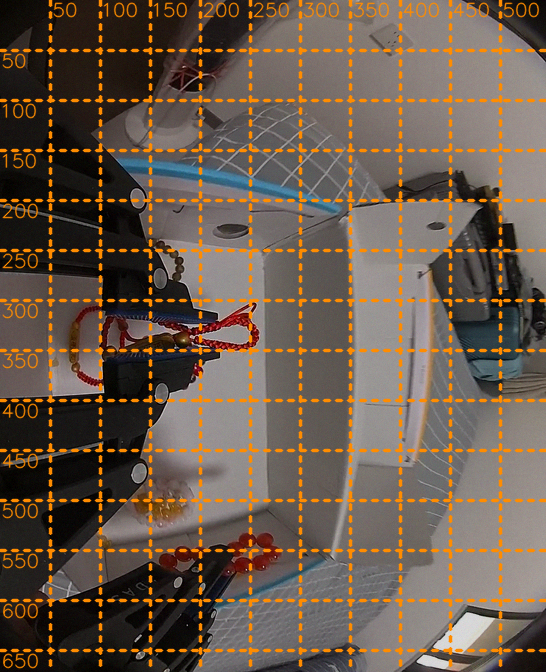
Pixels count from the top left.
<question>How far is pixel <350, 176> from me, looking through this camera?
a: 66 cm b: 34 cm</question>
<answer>b</answer>
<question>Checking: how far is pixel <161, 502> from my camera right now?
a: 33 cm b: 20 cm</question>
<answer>b</answer>
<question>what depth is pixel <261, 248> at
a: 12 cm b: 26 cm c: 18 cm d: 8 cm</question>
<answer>b</answer>
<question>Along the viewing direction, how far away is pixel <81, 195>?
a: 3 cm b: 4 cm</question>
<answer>b</answer>
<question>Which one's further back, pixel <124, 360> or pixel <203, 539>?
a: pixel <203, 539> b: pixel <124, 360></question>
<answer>a</answer>
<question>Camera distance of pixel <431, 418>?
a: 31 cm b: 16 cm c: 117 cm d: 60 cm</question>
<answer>d</answer>
